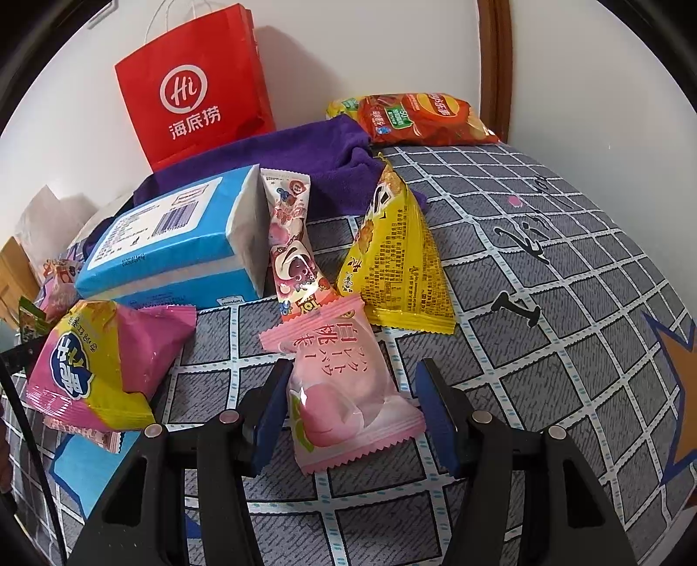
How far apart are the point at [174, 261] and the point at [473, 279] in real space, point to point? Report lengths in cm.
Estimated: 17.4 cm.
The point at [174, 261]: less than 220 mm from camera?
Yes
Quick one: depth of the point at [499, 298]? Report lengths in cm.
The depth is 13.9 cm.
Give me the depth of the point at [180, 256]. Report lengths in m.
Looks like 0.123 m.
